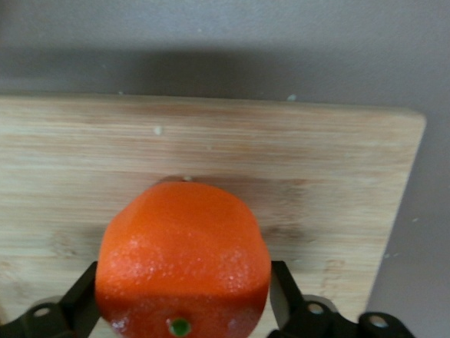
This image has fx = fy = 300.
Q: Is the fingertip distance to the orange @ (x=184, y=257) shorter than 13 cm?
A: yes
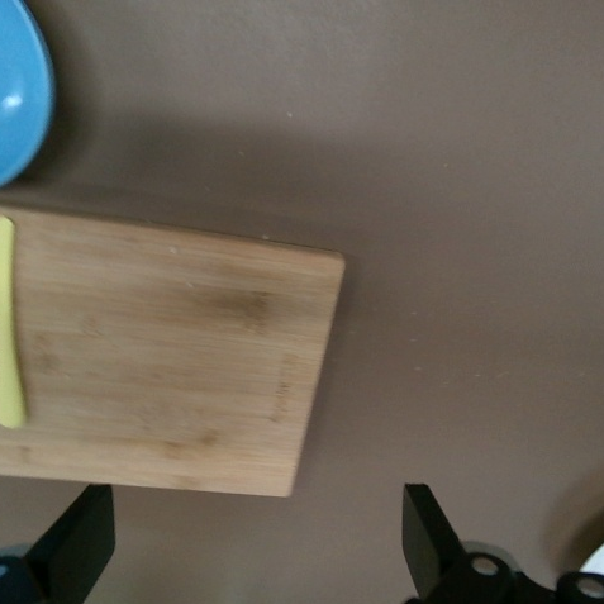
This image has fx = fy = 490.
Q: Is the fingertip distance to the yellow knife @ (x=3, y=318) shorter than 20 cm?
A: no
